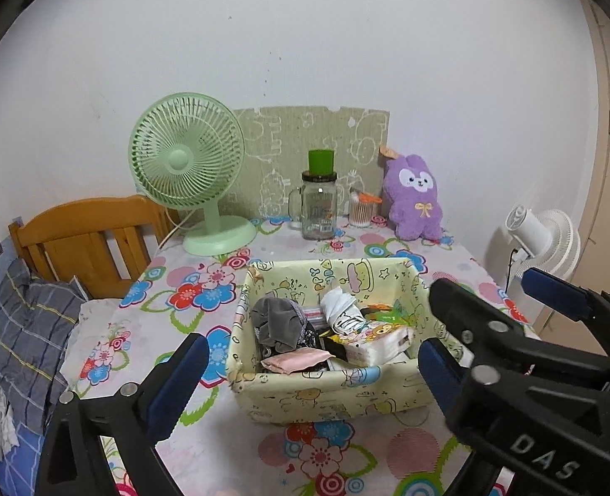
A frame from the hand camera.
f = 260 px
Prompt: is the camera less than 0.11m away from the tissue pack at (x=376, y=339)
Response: Nope

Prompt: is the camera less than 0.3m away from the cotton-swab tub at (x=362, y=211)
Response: Nope

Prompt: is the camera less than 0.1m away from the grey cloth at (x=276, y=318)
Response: Nope

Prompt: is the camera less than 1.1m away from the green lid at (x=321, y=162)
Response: Yep

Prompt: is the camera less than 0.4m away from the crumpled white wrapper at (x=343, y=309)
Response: Yep

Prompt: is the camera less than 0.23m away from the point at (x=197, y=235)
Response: Nope

